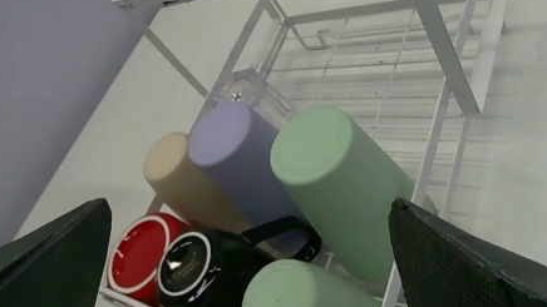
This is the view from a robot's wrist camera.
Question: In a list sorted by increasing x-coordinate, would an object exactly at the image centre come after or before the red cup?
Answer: after

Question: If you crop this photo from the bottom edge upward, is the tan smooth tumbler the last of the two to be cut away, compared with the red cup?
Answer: yes

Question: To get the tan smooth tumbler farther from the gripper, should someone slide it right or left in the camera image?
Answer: left

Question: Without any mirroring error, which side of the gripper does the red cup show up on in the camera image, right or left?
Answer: left

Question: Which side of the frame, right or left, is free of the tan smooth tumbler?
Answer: right

